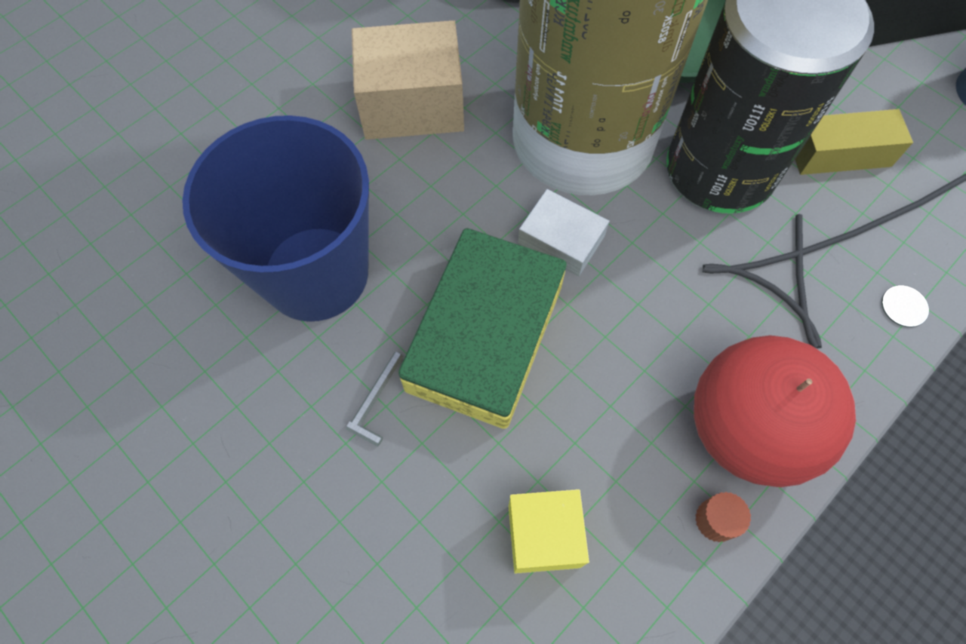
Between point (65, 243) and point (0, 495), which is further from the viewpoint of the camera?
point (65, 243)

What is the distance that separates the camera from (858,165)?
425 mm

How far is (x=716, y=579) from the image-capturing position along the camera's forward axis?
0.337 m

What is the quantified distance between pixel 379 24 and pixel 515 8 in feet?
0.302

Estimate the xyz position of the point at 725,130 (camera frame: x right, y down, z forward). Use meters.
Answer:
(0.121, -0.096, 0.355)

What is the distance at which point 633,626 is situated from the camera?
329 mm

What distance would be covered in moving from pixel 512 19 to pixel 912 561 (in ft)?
3.482

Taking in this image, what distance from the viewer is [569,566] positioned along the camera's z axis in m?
0.325

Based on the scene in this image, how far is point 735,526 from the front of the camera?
1.079ft

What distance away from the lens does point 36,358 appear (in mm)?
382

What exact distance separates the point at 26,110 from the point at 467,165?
281mm

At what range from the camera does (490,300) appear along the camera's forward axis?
36.4cm

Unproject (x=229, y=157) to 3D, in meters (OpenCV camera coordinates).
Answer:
(-0.123, -0.079, 0.345)

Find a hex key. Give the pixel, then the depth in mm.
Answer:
[370,401], 367 mm

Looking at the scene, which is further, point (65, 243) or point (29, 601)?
point (65, 243)

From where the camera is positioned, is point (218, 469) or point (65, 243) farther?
point (65, 243)

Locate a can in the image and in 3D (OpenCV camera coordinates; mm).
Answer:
[762,96], at (128, -103, 326)

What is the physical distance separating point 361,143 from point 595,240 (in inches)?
6.23

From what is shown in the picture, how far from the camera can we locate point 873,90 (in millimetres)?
453
